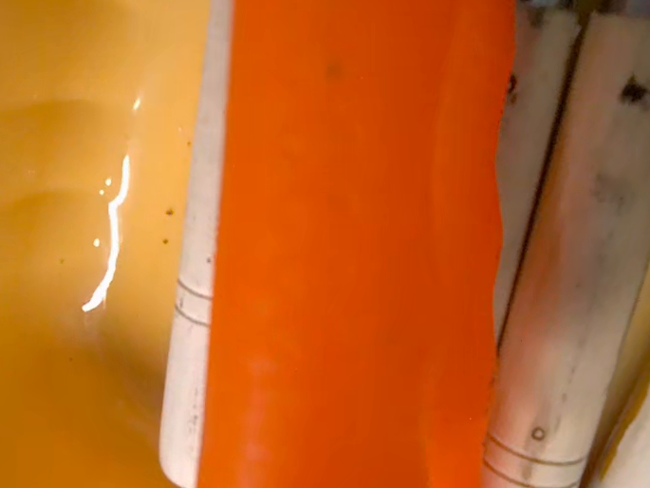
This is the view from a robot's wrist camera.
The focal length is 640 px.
The nearer to the camera, of the spot at <126, 454> and the spot at <145, 11>, is the spot at <145, 11>.
Of the spot at <150, 260> and the spot at <295, 229>, the one farther from the camera is the spot at <150, 260>.
The spot at <283, 468> lies at roughly 6.4 centimetres from the camera.
